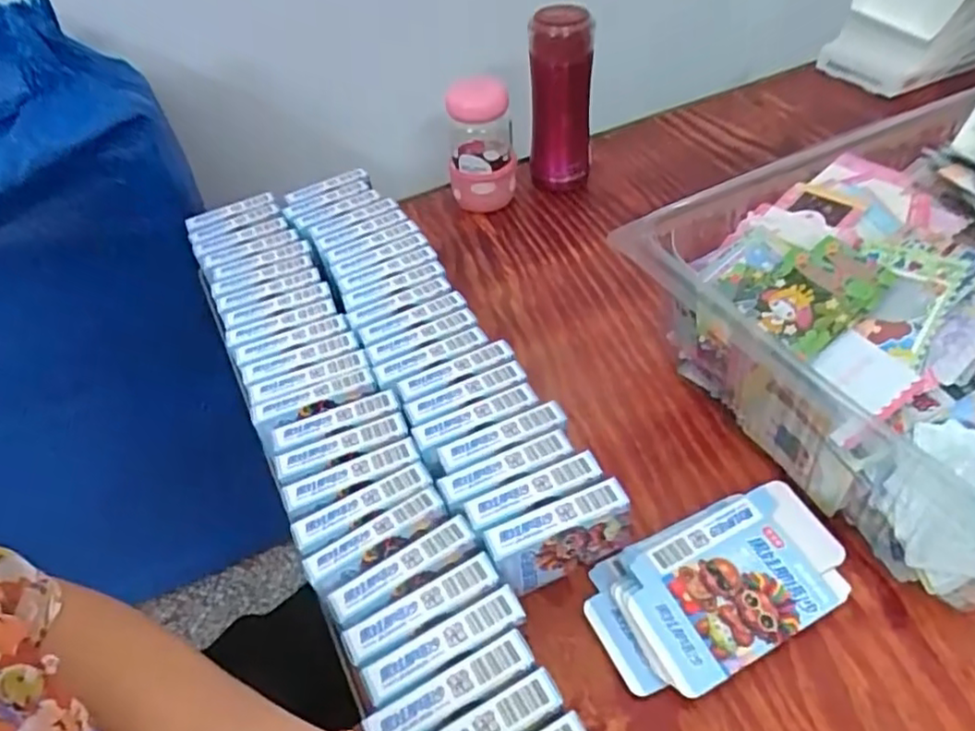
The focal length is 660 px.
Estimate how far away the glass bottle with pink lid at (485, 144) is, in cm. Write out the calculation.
Edge pixels: (478, 75), (486, 213)
True span ≈ 15.0 cm
Span in the image = √((486 − 478)² + (213 − 75)²) = 138 px
Depth = focal length × true span ÷ span in the image = 660 × 15.0 ÷ 138 = 71.7 cm
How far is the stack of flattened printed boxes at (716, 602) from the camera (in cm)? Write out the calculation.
Edge pixels: (607, 654), (823, 525)
True span ≈ 16.1 cm
Span in the image = √((823 − 607)² + (654 − 525)²) = 252 px
Depth = focal length × true span ÷ span in the image = 660 × 16.1 ÷ 252 = 42.2 cm
